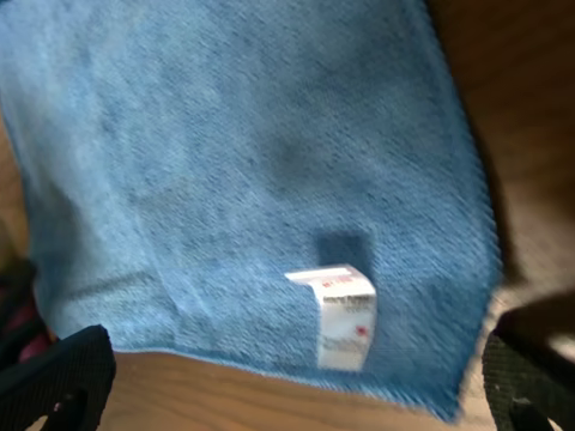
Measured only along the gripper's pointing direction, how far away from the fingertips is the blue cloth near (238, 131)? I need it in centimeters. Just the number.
5.7
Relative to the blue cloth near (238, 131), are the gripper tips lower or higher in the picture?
lower
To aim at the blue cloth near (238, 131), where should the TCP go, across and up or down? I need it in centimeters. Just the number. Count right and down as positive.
[-1.9, -4.3]
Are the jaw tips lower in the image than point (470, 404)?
no
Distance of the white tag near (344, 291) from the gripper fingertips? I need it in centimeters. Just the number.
2.7
